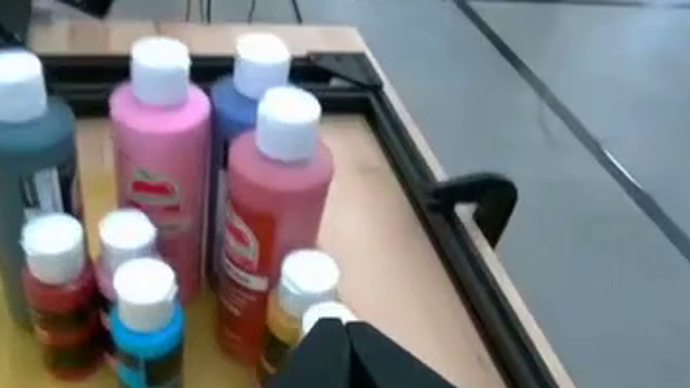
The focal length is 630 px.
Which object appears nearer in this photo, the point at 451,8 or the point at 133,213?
the point at 133,213

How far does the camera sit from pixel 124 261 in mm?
282

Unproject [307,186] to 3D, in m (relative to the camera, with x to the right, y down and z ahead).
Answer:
(-0.018, -0.003, 0.289)

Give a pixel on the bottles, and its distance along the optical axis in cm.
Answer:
[160, 178], 31.5 cm

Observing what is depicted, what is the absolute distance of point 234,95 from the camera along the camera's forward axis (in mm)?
328

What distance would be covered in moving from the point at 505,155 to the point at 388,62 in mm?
674

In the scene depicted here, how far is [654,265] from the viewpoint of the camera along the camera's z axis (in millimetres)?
1959

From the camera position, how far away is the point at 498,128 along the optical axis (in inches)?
94.21

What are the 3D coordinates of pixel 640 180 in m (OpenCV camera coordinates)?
(1.027, -0.042, 2.302)

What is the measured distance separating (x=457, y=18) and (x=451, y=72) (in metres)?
0.57

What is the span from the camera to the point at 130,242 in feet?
0.93

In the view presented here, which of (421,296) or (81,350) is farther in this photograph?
(421,296)

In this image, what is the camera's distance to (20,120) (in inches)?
10.65

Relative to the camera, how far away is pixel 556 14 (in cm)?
335.4

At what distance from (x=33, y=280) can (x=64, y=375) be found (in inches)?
2.78

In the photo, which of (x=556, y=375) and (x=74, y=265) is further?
(x=556, y=375)

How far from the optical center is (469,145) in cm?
227.6

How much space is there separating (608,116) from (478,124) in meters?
0.60
